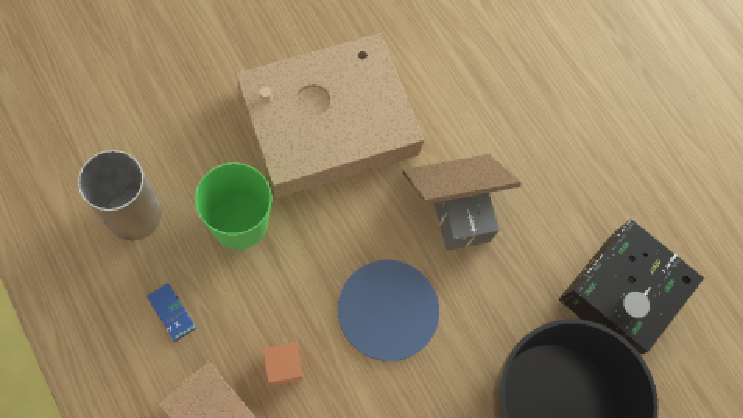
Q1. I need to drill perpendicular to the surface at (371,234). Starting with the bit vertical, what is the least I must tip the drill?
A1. 0 deg

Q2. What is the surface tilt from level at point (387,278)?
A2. 0 deg

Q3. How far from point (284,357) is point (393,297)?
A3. 5 inches

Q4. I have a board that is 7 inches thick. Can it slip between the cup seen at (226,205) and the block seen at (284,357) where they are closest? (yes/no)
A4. No

